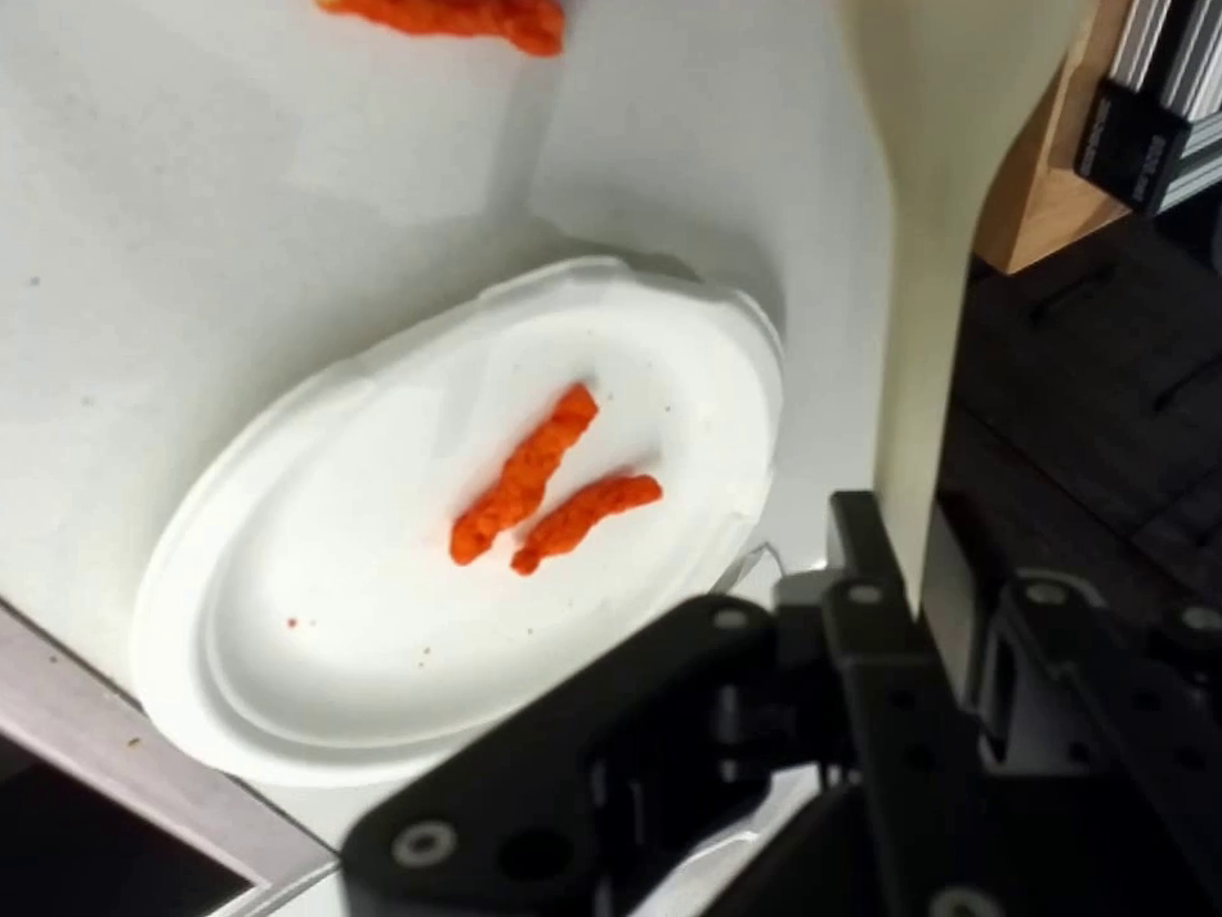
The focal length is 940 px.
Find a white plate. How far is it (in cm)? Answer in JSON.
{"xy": [332, 648], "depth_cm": 20.9}
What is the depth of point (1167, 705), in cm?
9.7
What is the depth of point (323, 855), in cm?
26.4
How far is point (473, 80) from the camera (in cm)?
14.6
